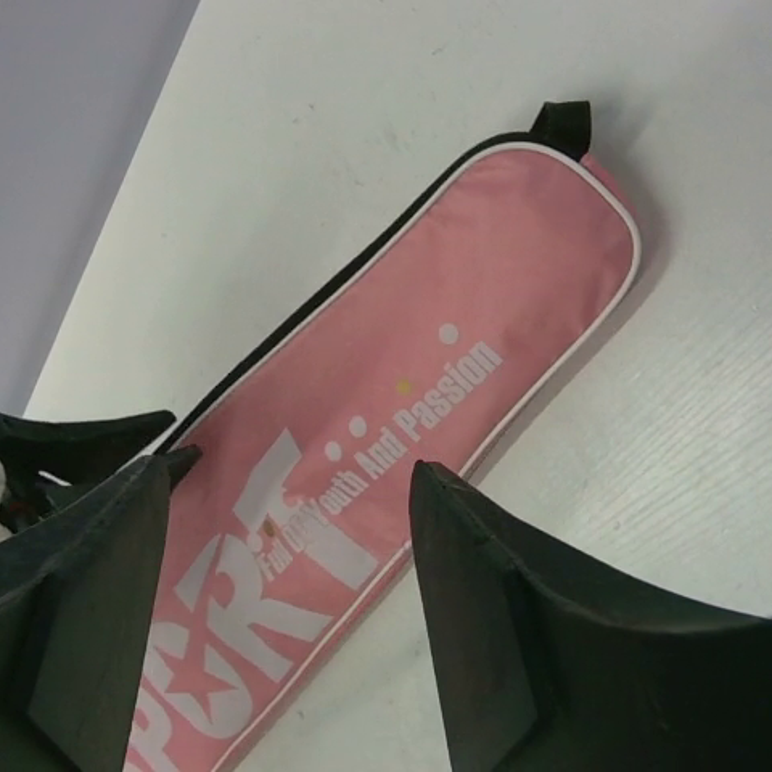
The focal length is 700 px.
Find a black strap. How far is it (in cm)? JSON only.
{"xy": [558, 129], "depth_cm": 32.7}
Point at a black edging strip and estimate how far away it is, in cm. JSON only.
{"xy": [507, 137], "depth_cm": 35.6}
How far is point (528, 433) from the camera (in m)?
0.367
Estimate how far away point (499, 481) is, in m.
0.380
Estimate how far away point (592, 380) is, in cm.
34.0
